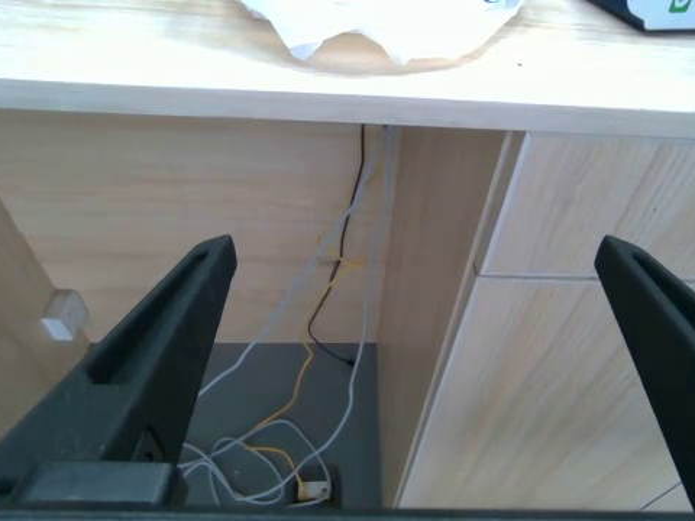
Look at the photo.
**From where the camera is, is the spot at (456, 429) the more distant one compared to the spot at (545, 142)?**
yes

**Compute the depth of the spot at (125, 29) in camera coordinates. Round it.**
About 33cm from the camera.

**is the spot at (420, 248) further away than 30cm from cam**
yes

